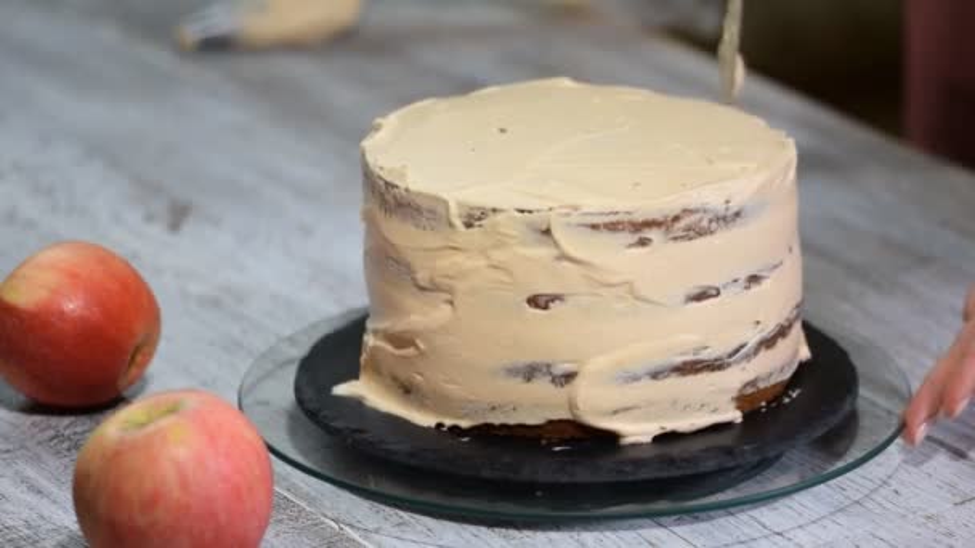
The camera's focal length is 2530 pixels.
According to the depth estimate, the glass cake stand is 1104 mm from the camera.
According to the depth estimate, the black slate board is 1108 mm from the camera.
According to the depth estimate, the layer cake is 1098 mm from the camera.
